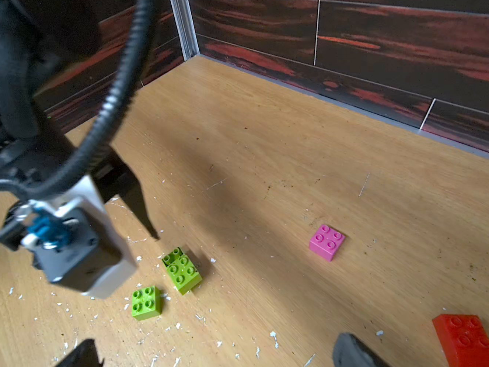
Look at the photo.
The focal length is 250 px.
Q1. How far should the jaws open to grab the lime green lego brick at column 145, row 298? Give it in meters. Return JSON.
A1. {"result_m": 0.038}

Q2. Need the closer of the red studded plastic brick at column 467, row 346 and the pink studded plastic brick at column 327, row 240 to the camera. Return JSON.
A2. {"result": "red studded plastic brick"}

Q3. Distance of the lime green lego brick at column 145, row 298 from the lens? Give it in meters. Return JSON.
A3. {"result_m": 0.323}

